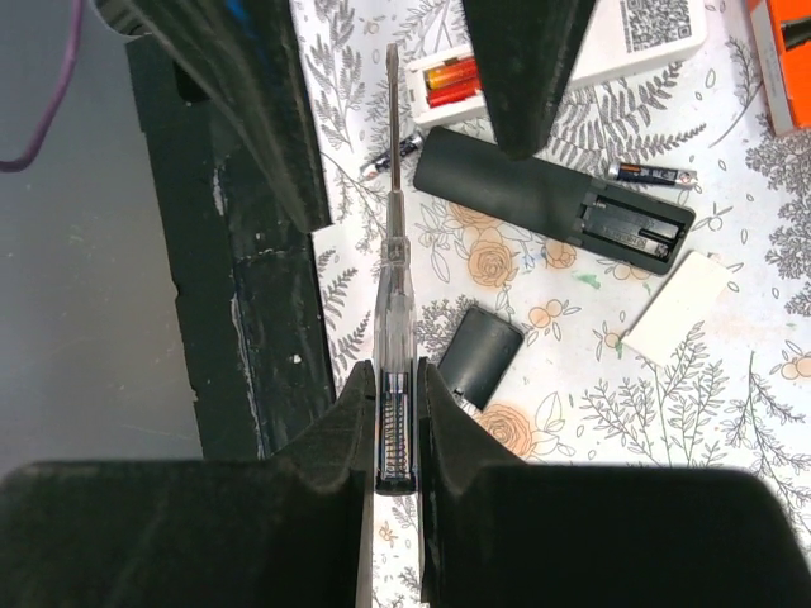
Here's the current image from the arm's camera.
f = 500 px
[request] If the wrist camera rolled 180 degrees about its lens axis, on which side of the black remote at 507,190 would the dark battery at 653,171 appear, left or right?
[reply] left
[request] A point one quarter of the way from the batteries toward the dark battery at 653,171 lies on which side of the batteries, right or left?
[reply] right
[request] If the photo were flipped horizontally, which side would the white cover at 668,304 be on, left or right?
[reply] left
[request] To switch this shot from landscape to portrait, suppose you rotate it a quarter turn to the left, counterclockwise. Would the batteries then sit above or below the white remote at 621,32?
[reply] below
